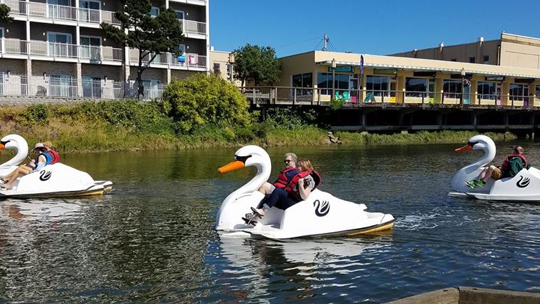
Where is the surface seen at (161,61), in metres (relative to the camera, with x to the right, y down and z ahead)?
(-8.60, -7.19, 40.86)

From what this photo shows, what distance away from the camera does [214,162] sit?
23768 millimetres

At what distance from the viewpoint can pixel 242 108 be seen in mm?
36023

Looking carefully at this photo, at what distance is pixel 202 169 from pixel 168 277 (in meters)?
13.1

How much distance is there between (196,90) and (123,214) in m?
23.3

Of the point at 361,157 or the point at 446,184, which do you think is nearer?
the point at 446,184

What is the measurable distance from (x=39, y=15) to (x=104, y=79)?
245 inches

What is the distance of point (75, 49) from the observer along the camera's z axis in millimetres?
37774

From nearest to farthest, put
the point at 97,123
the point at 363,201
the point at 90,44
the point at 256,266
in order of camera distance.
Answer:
the point at 256,266
the point at 363,201
the point at 97,123
the point at 90,44

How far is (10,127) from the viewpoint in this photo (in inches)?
1127

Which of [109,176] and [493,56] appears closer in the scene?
[109,176]

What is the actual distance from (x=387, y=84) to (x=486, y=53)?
2206cm

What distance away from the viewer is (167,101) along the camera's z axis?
3455cm

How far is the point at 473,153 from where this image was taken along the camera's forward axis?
29.7m

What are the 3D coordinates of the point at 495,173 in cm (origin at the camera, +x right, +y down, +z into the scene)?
(602, 57, 1381)

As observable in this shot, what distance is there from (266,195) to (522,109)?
152ft

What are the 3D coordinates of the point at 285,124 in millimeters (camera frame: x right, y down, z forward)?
(1142, -2053, 38521)

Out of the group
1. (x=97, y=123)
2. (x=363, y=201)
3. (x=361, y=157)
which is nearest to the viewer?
(x=363, y=201)

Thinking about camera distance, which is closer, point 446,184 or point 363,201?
point 363,201

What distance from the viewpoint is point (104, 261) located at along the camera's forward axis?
8.57 m

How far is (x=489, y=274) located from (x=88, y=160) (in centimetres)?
2054

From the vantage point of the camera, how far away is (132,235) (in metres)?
10.3

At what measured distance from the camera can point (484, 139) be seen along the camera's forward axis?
15152mm
